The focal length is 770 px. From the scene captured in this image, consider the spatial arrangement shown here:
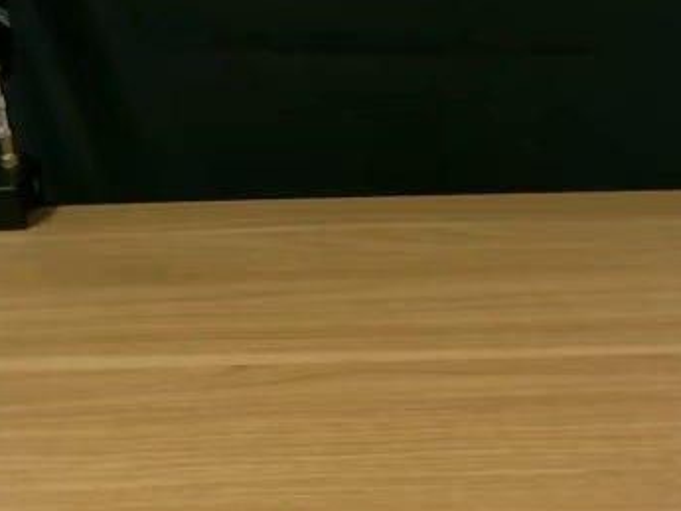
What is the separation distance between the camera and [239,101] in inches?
27.48

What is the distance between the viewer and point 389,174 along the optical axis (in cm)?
72.9

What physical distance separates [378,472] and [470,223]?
285 mm

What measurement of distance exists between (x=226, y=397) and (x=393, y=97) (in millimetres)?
396

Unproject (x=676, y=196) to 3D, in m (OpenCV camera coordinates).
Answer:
(0.263, -0.045, 0.635)

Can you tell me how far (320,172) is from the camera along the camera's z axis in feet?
2.38

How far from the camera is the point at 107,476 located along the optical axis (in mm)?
329

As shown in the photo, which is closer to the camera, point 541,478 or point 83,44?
point 541,478

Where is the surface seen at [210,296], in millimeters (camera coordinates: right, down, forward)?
(-83, 26, 480)

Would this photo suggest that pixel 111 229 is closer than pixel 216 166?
Yes

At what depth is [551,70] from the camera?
696 mm

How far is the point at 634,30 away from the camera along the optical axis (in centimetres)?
68.6

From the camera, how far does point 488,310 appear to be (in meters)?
0.47

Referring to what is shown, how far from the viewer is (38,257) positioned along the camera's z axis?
529 millimetres

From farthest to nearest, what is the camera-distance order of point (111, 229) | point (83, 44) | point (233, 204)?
point (83, 44), point (233, 204), point (111, 229)

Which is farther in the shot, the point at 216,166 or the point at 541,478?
the point at 216,166

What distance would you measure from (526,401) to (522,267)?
0.15 m

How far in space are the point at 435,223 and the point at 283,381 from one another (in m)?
0.23

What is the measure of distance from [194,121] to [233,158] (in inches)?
1.95

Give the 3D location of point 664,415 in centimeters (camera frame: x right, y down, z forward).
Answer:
(15.5, 7.8, 37.8)

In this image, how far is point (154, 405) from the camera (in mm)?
377

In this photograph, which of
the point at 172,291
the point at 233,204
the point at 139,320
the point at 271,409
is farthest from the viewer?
the point at 233,204

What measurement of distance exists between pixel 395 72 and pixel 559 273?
26.5cm
